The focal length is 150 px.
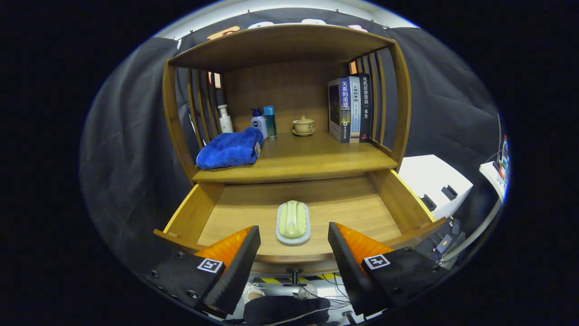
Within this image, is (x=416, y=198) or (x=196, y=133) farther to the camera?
(x=196, y=133)

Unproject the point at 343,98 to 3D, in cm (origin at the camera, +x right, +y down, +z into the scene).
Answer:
(15.9, -25.9, 40.2)

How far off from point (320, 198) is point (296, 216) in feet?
0.42

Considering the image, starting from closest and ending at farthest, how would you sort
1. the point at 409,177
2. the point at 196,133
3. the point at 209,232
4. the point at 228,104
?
the point at 209,232 < the point at 196,133 < the point at 409,177 < the point at 228,104

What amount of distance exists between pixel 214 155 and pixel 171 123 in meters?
0.17

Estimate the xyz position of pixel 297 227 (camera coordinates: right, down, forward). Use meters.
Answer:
(0.009, 0.146, 0.302)

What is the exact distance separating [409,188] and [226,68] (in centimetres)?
79.2

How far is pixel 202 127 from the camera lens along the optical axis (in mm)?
422

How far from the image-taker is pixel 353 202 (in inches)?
15.51

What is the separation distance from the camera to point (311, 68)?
1.629ft

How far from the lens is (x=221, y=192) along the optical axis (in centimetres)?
48.1

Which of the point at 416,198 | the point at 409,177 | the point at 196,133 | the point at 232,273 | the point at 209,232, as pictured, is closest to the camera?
the point at 232,273

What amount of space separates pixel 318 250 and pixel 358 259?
0.808 feet

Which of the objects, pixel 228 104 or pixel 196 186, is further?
pixel 228 104

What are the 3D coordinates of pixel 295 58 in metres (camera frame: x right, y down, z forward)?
(0.008, -0.533, 0.454)

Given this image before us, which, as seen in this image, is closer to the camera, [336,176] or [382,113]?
[382,113]

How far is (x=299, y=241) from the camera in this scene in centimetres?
29.0

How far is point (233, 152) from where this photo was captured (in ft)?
1.19

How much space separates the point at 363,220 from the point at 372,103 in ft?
1.37

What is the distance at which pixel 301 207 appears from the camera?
0.35 metres

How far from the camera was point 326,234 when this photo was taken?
0.31 m

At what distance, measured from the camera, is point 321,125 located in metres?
0.65

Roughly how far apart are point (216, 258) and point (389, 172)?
41.3 centimetres
